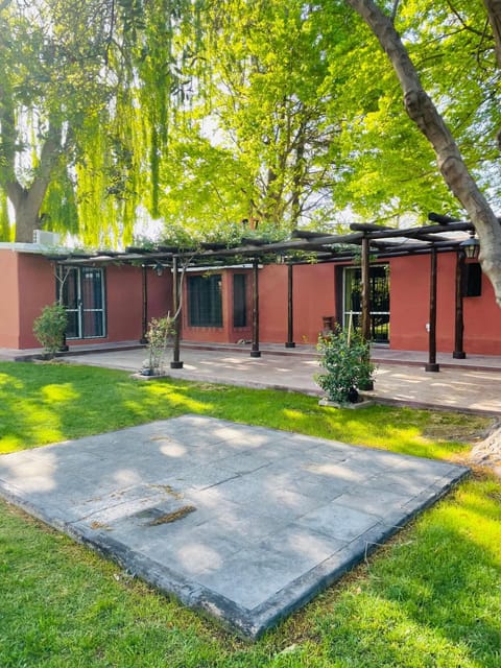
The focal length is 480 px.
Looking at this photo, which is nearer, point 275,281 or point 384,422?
point 384,422

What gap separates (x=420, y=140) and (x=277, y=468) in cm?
831

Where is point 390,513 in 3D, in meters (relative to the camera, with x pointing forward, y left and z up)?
(3.25, -0.94, -1.20)

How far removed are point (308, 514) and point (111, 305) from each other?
1208cm

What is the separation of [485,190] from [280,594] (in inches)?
508

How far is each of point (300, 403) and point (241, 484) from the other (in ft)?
10.3

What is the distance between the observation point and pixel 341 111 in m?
11.6

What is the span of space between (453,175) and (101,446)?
4.10 m

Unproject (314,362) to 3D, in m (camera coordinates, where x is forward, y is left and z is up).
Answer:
(10.57, -1.40, -0.63)

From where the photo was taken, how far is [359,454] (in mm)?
4547

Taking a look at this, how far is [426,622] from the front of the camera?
217 centimetres

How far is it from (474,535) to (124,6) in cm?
548

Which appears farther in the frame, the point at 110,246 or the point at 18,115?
the point at 110,246

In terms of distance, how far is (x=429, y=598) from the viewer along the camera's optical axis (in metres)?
2.34

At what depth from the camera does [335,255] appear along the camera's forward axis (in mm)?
11898

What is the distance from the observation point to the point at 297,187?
1691 cm

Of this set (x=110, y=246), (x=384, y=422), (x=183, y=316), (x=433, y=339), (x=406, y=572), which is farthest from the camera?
(x=183, y=316)

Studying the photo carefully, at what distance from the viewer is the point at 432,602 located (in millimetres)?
2314

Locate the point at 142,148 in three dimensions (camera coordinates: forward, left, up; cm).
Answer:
(671, 150, 257)

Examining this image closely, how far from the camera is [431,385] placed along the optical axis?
762cm

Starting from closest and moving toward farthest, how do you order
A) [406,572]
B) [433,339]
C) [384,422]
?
[406,572], [384,422], [433,339]

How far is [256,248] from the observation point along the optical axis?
8969 millimetres

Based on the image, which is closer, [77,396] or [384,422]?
[384,422]
